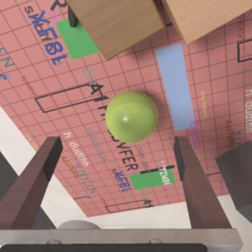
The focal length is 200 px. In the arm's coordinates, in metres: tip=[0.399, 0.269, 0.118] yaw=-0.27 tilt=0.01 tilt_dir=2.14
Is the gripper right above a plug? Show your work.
Plug: pixel (70, 15)
Where the gripper would land: (126, 68)
Gap right in the picture ≈ -0.048 m
Gap up in the picture ≈ 0.055 m
Picture right, in the arm's axes = (cos(yaw), sin(yaw)) = (cos(-0.27), sin(-0.27)) = (0.964, -0.267)
Picture up, in the arm's axes = (-sin(yaw), cos(yaw)) = (0.267, 0.964)
Move = gap right × picture right + gap up × picture up = -0.048 × (0.964, -0.267) + 0.055 × (0.267, 0.964) = (-0.032, 0.066) m
New position = tip + move = (0.399, 0.269) + (-0.032, 0.066) = (0.367, 0.335) m
Distance to move = √((-0.032)² + 0.066²) = 0.073 m
Lined up (within 0.02 m)? 0.073 ≥ 0.02, so no
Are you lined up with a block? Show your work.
Block: pixel (115, 7)
Where the gripper would land: (126, 68)
Gap right in the picture ≈ -0.003 m
Gap up in the picture ≈ 0.067 m
Picture right, in the arm's axes = (cos(yaw), sin(yaw)) = (cos(-0.27), sin(-0.27)) = (0.964, -0.267)
Picture up, in the arm's axes = (-sin(yaw), cos(yaw)) = (0.267, 0.964)
Move = gap right × picture right + gap up × picture up = -0.003 × (0.964, -0.267) + 0.067 × (0.267, 0.964) = (0.015, 0.065) m
New position = tip + move = (0.399, 0.269) + (0.015, 0.065) = (0.414, 0.334) m
Distance to move = √(0.015² + 0.065²) = 0.067 m
Lined up (within 0.02 m)? 0.067 ≥ 0.02, so no
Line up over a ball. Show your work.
Ball: pixel (131, 116)
Where the gripper would land: (126, 68)
Gap right in the picture ≈ 0.007 m
Gap up in the picture ≈ -0.027 m
Picture right, in the arm's axes = (cos(yaw), sin(yaw)) = (cos(-0.27), sin(-0.27)) = (0.964, -0.267)
Picture up, in the arm's axes = (-sin(yaw), cos(yaw)) = (0.267, 0.964)
Move = gap right × picture right + gap up × picture up = 0.007 × (0.964, -0.267) + (-0.027) × (0.267, 0.964) = (0.000, -0.028) m
New position = tip + move = (0.399, 0.269) + (0.000, -0.028) = (0.399, 0.241) m
Distance to move = √(0.000² + (-0.028)²) = 0.028 m
Lined up already (within 0.02 m)? 0.028 ≥ 0.02, so no
